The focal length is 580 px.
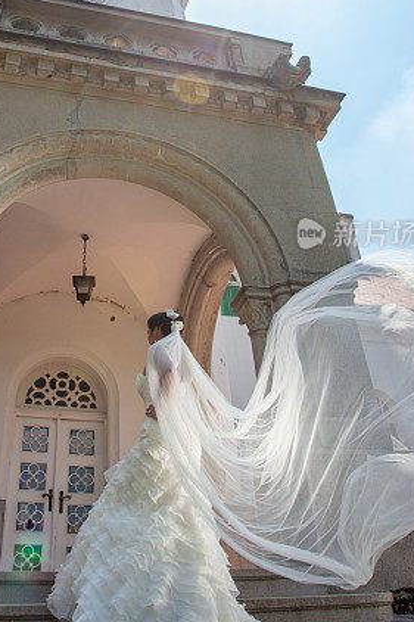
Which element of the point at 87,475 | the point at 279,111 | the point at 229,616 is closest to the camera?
the point at 229,616

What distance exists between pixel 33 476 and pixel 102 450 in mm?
1294

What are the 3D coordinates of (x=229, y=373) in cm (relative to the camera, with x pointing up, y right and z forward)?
(-123, 41, 1239)

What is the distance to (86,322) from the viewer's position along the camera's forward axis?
37.5 feet

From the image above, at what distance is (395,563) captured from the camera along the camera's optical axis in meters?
5.71

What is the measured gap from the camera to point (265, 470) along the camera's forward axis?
14.6ft

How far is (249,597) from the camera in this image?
16.0 feet

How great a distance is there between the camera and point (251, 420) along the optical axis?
464 centimetres

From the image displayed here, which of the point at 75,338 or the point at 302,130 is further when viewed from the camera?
the point at 75,338

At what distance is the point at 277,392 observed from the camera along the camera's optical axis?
15.7ft

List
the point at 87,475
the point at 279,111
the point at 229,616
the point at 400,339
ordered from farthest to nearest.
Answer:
the point at 87,475 > the point at 279,111 > the point at 400,339 > the point at 229,616

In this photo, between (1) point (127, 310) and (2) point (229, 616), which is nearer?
(2) point (229, 616)

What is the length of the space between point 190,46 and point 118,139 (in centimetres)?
316

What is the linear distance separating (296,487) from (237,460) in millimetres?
446

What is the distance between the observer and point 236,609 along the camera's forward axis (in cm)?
401

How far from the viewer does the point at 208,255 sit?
963cm

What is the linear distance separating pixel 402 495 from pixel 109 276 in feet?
24.5

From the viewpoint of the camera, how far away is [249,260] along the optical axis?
6865 millimetres

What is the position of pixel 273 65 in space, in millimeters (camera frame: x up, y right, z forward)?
(3537, 954, 8076)

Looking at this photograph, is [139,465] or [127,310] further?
[127,310]

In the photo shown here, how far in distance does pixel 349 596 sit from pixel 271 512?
4.07ft

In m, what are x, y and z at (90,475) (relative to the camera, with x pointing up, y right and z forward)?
(-2.89, -2.12, 10.64)

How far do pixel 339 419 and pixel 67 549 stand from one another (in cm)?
649
